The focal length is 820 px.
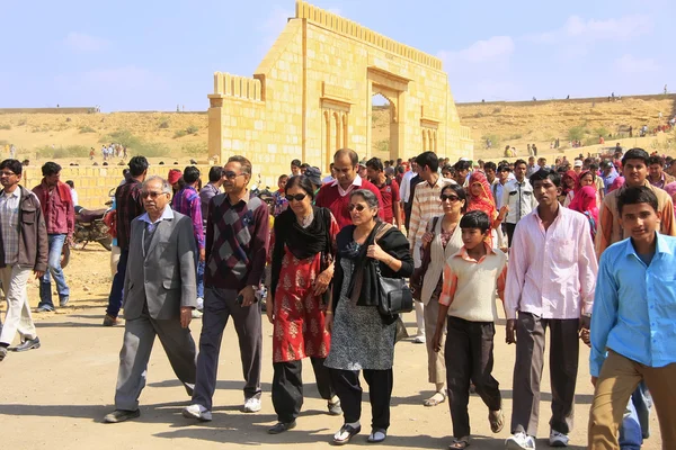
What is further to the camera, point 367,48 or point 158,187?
point 367,48

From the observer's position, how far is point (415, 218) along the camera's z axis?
289 inches

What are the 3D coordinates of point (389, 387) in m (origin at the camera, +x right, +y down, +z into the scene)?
(0.33, 1.03, 5.18)

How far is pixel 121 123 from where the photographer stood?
2638 inches

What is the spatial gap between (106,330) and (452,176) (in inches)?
213

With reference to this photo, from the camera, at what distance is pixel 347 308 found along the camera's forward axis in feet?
17.0

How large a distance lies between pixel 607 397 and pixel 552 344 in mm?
1203

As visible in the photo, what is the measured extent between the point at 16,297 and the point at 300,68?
14.8 meters

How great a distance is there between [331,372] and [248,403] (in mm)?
925

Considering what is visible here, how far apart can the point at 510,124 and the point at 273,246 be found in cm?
7045

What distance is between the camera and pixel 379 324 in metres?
5.16

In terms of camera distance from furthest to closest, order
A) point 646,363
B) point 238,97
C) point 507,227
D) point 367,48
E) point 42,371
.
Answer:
1. point 367,48
2. point 238,97
3. point 507,227
4. point 42,371
5. point 646,363

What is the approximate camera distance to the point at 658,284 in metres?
3.87

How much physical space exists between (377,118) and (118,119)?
21667 millimetres

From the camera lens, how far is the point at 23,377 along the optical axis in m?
6.89

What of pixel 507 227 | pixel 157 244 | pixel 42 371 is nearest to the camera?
pixel 157 244

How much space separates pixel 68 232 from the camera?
32.8 ft

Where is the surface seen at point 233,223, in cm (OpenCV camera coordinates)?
(-74, -1, 580)

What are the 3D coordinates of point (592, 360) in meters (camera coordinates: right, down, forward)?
(1.27, 0.68, 4.07)

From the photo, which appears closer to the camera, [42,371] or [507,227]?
[42,371]

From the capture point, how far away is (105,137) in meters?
59.3

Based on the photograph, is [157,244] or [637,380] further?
[157,244]

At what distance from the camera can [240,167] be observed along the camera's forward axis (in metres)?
5.85
